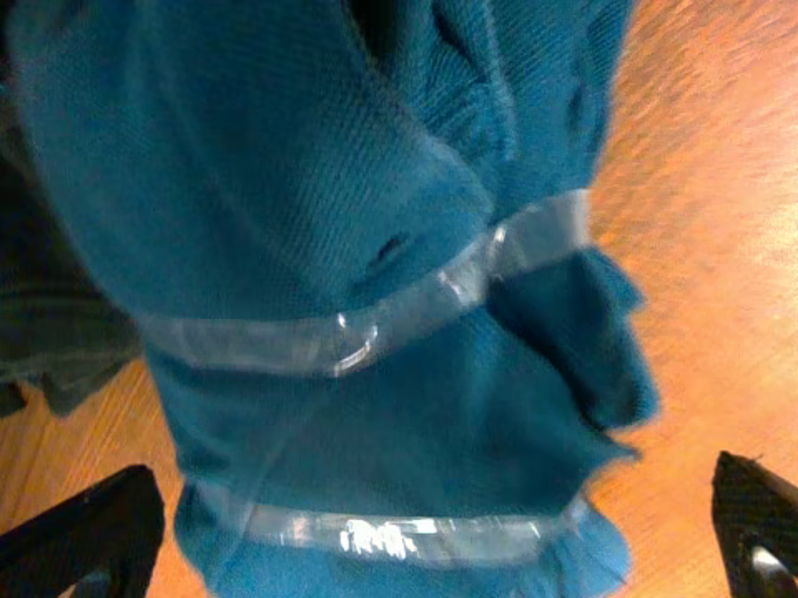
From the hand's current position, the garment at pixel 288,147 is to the left.
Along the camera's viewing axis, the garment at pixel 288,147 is 9 cm out.
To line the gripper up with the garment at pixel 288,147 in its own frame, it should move 2 cm to the left and 6 cm up.
